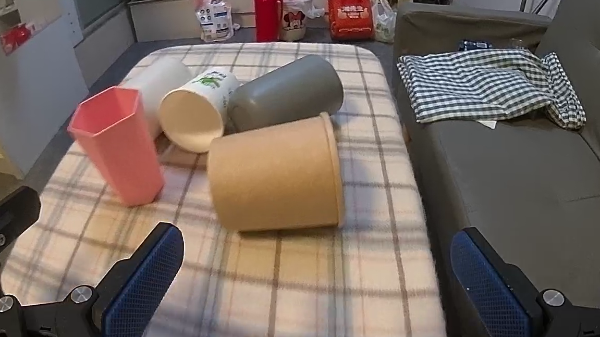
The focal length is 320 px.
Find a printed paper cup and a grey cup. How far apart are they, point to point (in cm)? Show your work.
Printed paper cup: at (199, 110), depth: about 29.4 cm
Grey cup: at (288, 91), depth: about 29.7 cm
Gap across the image: about 8.8 cm
Depth gap = 29.7 - 29.4 = 0.3 cm
Straight-line distance = sqrt(gap across the image^2 + depth gap^2) = sqrt(8.8^2 + 0.3^2) = 8.8 cm
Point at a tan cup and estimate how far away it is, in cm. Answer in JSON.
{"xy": [278, 175], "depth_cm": 20.6}
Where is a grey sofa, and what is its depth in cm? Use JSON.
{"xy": [579, 159], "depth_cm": 60.4}
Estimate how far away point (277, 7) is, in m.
1.492
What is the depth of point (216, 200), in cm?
20.6
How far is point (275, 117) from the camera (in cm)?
28.4
